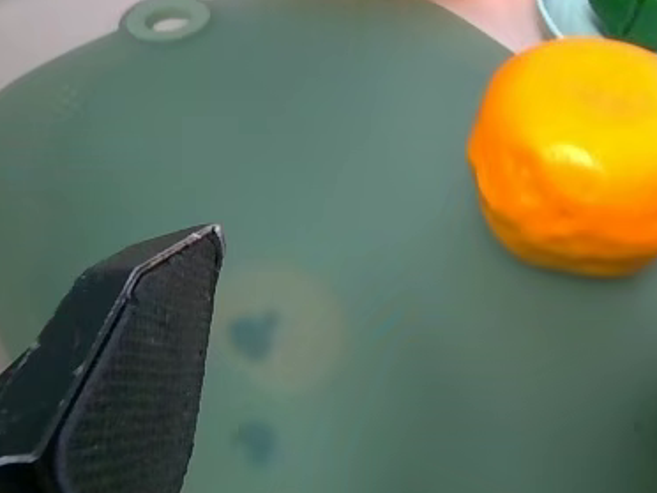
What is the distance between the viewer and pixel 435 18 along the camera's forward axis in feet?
0.979

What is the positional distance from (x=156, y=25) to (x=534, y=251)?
19.4cm

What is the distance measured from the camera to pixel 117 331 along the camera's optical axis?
7.1cm

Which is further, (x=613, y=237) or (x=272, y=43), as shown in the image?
(x=272, y=43)

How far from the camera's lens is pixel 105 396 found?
0.222ft

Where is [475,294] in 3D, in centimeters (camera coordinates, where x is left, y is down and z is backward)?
(-4.4, 1.4, -20.7)

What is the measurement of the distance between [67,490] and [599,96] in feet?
0.549

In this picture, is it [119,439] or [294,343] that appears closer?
[119,439]

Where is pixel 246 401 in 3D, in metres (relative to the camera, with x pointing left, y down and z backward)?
(0.021, 0.040, -0.189)

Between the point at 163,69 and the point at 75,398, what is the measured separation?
0.235 metres

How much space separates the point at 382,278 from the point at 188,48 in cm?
14.0

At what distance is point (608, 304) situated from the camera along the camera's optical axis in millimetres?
202

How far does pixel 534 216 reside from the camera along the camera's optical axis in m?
0.178

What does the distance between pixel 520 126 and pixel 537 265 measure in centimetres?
5.2

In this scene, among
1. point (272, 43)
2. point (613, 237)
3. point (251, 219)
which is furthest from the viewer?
point (272, 43)

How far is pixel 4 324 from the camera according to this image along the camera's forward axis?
20.8cm

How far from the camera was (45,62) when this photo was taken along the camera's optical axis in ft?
0.935

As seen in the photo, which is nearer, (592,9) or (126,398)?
(126,398)

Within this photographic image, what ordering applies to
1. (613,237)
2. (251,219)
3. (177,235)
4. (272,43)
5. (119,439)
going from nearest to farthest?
(119,439) < (177,235) < (613,237) < (251,219) < (272,43)

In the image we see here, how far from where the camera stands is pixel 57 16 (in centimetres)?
31.0

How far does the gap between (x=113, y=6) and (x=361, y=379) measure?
0.709 feet

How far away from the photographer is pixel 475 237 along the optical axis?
220mm

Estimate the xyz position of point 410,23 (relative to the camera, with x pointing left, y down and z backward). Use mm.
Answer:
(-36, -97, -297)
